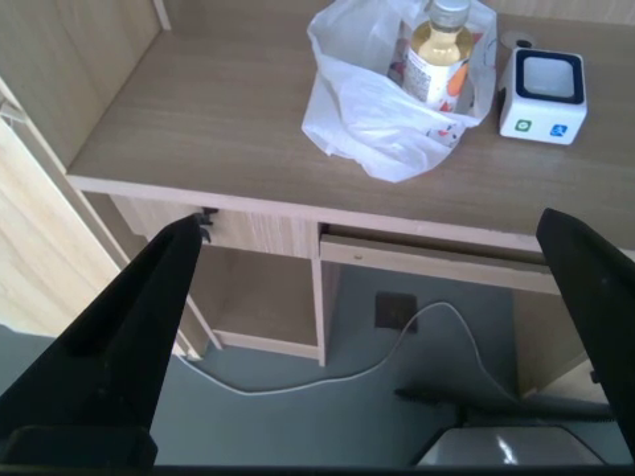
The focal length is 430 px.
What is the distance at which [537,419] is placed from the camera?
3.312 feet

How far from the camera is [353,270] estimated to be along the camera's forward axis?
1.245 m

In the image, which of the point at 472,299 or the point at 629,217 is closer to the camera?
the point at 629,217

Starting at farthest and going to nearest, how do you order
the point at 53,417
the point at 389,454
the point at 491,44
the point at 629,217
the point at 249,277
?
the point at 249,277, the point at 389,454, the point at 491,44, the point at 629,217, the point at 53,417

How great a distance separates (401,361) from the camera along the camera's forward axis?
1090 mm

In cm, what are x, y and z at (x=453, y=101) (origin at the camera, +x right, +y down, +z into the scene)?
(15.6, -15.7, 51.1)

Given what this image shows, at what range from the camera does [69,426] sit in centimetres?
7.1

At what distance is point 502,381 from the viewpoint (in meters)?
1.055

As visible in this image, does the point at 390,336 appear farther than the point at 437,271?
Yes

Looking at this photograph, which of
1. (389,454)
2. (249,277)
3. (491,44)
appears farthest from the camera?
(249,277)

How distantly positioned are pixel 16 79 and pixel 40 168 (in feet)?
0.331

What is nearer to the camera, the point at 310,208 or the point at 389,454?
the point at 310,208

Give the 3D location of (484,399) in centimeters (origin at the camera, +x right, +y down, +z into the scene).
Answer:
(39.3, 38.2, 103.1)

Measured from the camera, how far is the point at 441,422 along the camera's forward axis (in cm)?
100.7

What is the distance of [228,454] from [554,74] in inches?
37.28

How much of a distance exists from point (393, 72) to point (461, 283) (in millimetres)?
741

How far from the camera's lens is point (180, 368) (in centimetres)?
109.9

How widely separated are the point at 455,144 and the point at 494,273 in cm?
17.9

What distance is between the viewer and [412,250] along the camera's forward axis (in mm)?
578

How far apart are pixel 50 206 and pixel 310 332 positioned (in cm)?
61.1

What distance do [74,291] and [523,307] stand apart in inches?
39.22

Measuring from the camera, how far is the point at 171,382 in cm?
108.5

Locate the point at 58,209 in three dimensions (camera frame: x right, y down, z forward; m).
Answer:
(-0.336, -0.036, 0.582)
